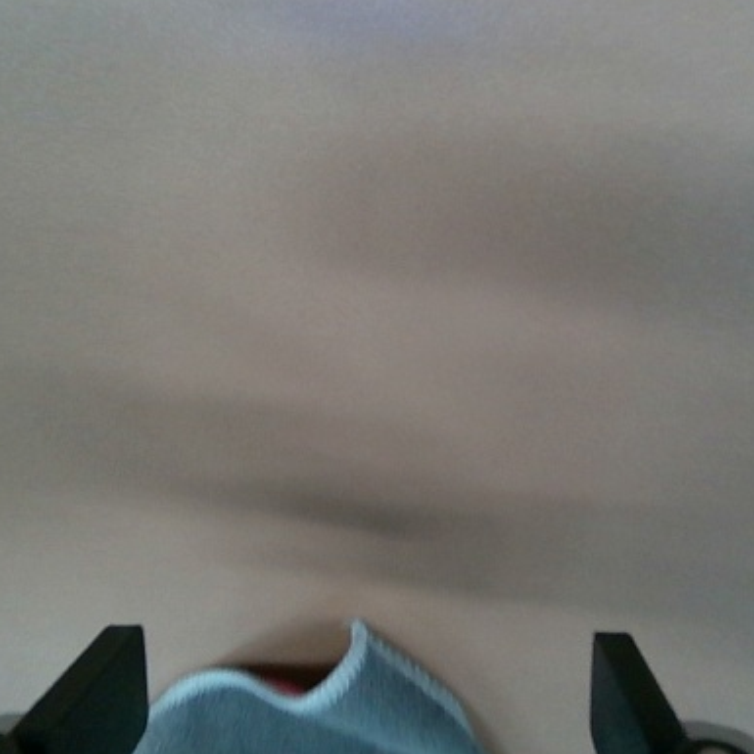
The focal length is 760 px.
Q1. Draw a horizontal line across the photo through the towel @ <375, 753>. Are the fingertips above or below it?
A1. above

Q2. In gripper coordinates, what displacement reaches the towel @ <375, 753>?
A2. 0.5 centimeters left, 7.0 centimeters down, 6.7 centimeters forward

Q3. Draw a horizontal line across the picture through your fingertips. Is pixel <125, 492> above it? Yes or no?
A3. yes

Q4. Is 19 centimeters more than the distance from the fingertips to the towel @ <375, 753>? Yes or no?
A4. yes

